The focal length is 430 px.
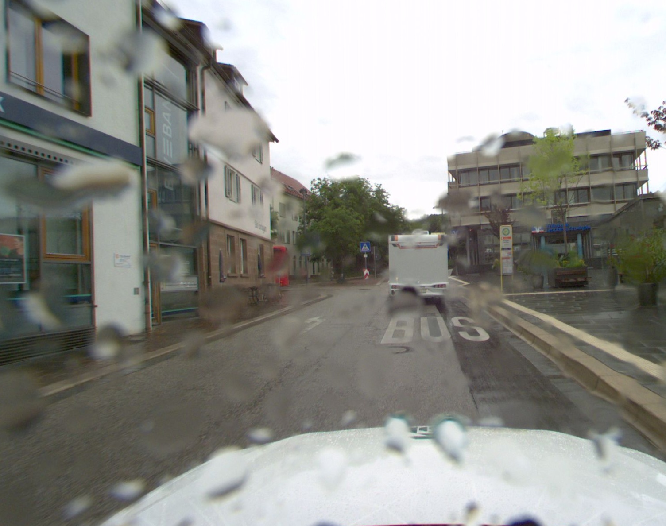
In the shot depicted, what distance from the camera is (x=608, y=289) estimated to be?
46.5 ft

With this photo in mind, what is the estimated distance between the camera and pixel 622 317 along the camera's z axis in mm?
8157

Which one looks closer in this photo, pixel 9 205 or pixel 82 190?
pixel 9 205

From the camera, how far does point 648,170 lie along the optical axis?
1589 inches

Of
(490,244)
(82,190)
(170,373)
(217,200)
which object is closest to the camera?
(170,373)

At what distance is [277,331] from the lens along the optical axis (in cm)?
1061

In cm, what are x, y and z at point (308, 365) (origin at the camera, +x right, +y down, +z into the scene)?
(-30, 157, 688)

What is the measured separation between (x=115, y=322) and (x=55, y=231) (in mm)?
2238

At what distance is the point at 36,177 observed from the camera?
9.69 m

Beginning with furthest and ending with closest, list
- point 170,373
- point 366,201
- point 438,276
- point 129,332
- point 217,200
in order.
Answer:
point 366,201 → point 217,200 → point 438,276 → point 129,332 → point 170,373

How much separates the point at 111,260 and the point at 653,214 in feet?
50.9

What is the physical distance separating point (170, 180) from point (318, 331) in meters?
7.43

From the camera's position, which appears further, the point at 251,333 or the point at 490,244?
the point at 490,244

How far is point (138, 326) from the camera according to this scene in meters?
11.6

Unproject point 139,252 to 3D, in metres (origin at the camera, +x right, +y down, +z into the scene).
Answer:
(-4.54, -0.27, 11.77)

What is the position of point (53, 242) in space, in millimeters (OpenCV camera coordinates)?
(-5500, -412, 10202)

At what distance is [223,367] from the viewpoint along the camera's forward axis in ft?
23.4

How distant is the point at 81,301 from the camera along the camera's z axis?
10249 millimetres

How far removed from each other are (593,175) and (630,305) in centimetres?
4155

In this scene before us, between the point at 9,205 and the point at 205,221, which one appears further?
the point at 205,221

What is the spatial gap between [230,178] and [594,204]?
4088 cm

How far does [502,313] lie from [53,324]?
978 cm

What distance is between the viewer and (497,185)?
47666 millimetres
